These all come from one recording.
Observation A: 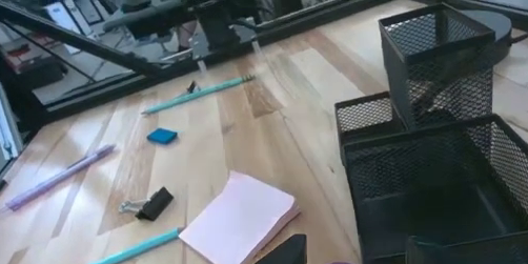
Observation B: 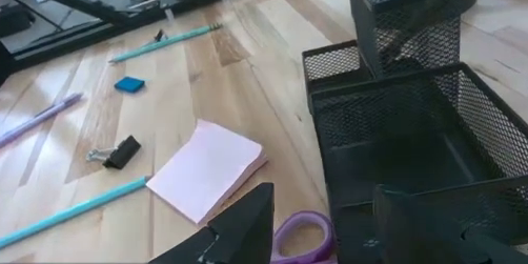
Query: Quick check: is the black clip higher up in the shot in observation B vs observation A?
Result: Yes
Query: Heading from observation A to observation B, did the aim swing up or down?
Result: Down
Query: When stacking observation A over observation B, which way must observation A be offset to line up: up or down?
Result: Up
